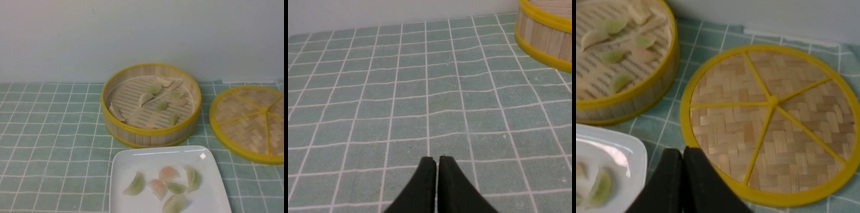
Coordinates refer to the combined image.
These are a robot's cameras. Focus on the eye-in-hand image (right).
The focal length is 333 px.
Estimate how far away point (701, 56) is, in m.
0.577
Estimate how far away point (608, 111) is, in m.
0.483
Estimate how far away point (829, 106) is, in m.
0.481
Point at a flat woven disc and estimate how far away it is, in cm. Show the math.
Location: (723, 88)
Endpoints: (711, 58), (841, 187)
Size in pixels = √((841 − 711)² + (187 − 58)²) = 183 px
True size ≈ 26.2 cm
Depth = focal length × true size ÷ size in pixels = 333 × 26.2 ÷ 183 = 47.7 cm
